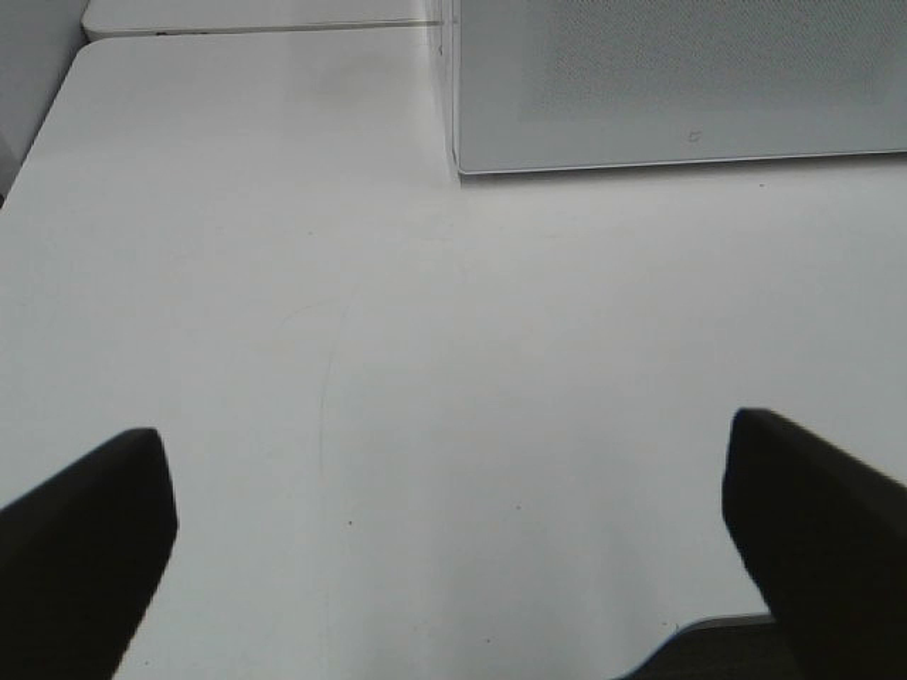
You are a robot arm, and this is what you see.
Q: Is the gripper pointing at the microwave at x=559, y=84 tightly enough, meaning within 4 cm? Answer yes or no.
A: No
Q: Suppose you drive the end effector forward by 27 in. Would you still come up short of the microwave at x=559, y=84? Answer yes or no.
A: No
